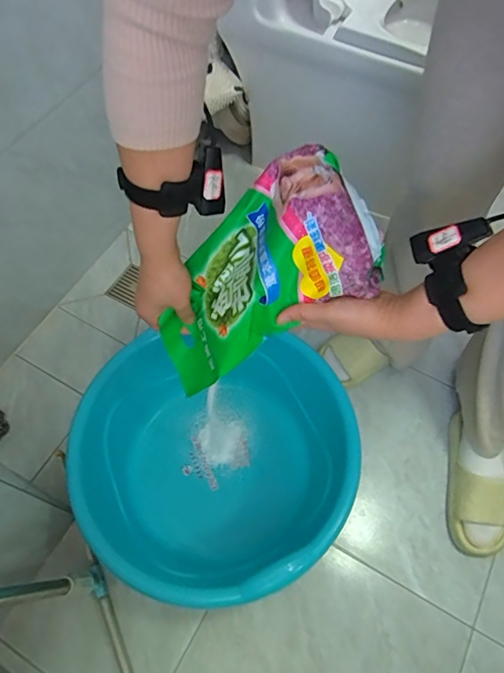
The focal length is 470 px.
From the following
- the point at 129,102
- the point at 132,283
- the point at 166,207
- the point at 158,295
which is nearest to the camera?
the point at 129,102

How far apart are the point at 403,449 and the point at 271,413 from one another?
27.0cm

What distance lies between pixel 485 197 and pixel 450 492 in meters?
0.529

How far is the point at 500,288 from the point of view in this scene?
0.388 meters

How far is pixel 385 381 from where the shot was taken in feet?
3.291

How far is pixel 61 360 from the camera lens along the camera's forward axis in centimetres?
103.0

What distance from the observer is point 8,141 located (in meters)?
0.778

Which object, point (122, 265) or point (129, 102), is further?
point (122, 265)

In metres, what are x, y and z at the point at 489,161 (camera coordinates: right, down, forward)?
(0.300, -0.222, 0.597)

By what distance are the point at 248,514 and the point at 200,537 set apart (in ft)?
0.305

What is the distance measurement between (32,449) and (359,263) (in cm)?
76.7

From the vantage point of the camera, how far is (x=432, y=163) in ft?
1.959

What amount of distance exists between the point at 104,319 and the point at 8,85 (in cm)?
49.4

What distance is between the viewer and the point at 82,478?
0.748m

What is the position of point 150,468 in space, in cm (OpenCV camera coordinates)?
(-19.5, 25.1, 90.2)

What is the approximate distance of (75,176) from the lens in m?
0.943

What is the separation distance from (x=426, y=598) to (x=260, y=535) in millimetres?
307

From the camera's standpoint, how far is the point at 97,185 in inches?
39.41

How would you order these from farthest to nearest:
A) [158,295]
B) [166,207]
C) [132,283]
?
[132,283] → [158,295] → [166,207]

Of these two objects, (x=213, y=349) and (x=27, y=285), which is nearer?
(x=213, y=349)

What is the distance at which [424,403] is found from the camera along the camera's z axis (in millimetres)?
973

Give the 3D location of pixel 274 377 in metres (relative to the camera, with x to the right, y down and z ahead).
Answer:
(0.047, 0.084, 0.978)
